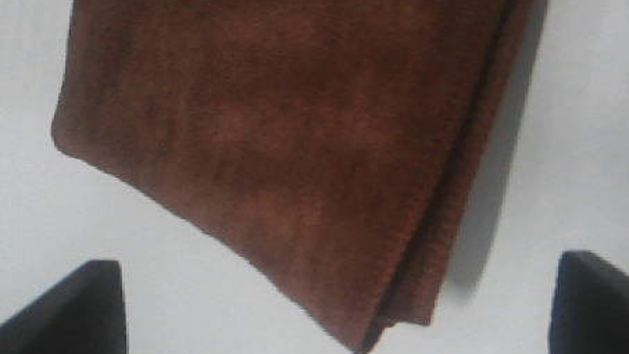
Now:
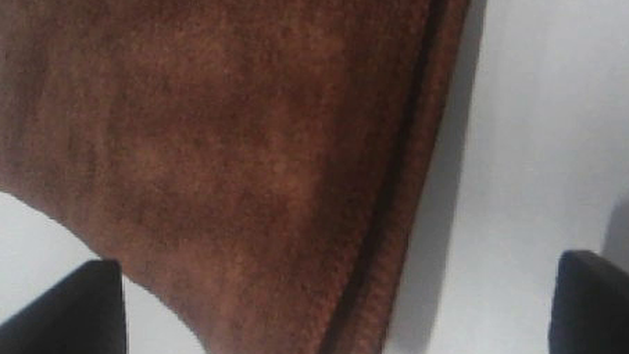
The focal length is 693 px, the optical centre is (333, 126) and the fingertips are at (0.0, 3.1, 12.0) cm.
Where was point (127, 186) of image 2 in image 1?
[206, 147]
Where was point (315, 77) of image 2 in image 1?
[403, 46]
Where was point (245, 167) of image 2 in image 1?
[326, 126]
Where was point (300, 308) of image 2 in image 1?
[377, 242]
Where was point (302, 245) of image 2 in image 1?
[381, 188]
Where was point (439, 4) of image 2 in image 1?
out of view
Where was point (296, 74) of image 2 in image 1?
[384, 44]
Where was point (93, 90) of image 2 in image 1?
[178, 63]
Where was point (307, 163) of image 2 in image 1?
[389, 119]
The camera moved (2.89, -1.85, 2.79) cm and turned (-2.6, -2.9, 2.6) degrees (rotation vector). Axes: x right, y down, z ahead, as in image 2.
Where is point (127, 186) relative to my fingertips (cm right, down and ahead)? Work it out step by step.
Match in image 1: (206, 147)
Lens distortion: small
Without the rotation = (206, 147) rotated by (2.6, 2.9, -2.6) degrees = (242, 120)
Parallax in x = 242 - 127 = 115 px
Pixels from centre = 242 - 333 = -91 px
Depth = (focal length * move right - pixels from centre * move ahead) / parallax = (693 * 2.89 - (-91) * 2.79) / 115 = (2002.77 - (-253.89)) / 115 = 2256.66 / 115 = 19.6 cm
Right of the camera = (x - centre x) * depth / focal length = (127 - 333) * 19.6 / 693 = -5.8 cm
Down from the camera = (y - centre y) * depth / focal length = (186 - 126) * 19.6 / 693 = 1.7 cm
Offset = (right, down, depth) - fingertips = (-5.8, 1.7, 19.6) - (0.0, 3.1, 12.0) = (-5.8, -1.4, 7.6) cm
Between the fingers? no
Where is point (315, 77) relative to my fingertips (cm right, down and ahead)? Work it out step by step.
Match in image 1: (403, 46)
Lens distortion: small
Without the rotation = (403, 46) rotated by (2.6, 2.9, -2.6) degrees = (435, 9)
Parallax in x = 435 - 315 = 120 px
Pixels from centre = 435 - 333 = 102 px
Depth = (focal length * move right - pixels from centre * move ahead) / parallax = (693 * 2.89 - 102 * 2.79) / 120 = (2002.77 - 284.58) / 120 = 1718.19 / 120 = 14.3 cm
Right of the camera = (x - centre x) * depth / focal length = (315 - 333) * 14.3 / 693 = -0.4 cm
Down from the camera = (y - centre y) * depth / focal length = (77 - 126) * 14.3 / 693 = -1.0 cm
Offset = (right, down, depth) - fingertips = (-0.4, -1.0, 14.3) - (0.0, 3.1, 12.0) = (-0.4, -4.1, 2.3) cm
Between the fingers? no
